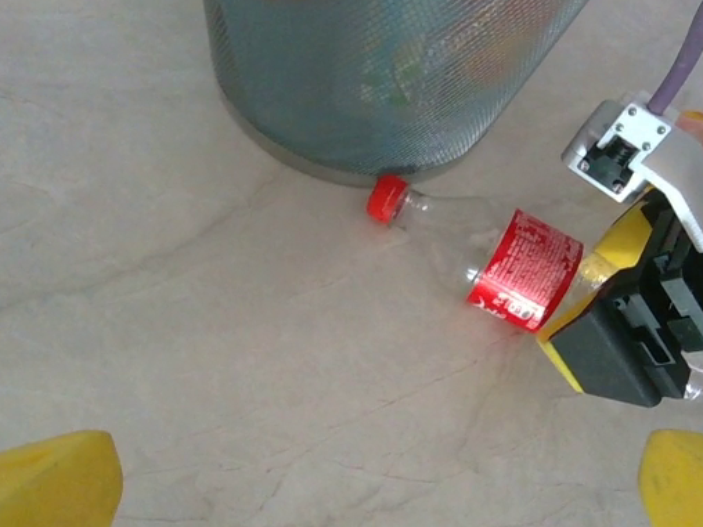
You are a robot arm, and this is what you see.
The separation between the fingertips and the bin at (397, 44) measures 0.199 m.
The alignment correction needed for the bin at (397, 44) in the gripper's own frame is 0.010 m right and 0.050 m up.
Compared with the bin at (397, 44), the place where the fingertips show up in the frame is lower.
